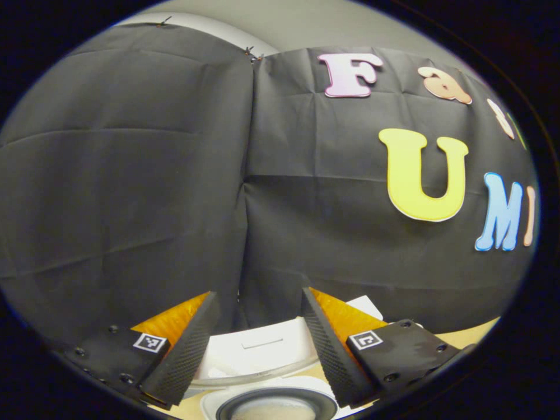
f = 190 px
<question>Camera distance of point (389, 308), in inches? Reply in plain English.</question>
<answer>In camera coordinates, point (389, 308) has a depth of 20.4 in.</answer>
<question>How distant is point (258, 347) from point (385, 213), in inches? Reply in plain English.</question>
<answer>The segment joining point (385, 213) and point (258, 347) has a length of 22.2 in.</answer>
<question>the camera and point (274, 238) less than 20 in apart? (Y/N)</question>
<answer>N.</answer>
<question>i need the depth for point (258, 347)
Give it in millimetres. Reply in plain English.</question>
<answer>The distance from the camera to point (258, 347) is 102 mm.</answer>
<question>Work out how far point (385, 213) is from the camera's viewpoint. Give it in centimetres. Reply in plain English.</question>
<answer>The camera sees point (385, 213) at a depth of 53.1 cm.</answer>
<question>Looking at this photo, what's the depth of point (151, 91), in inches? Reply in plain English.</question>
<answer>The estimated depth of point (151, 91) from the camera is 14.6 in.</answer>
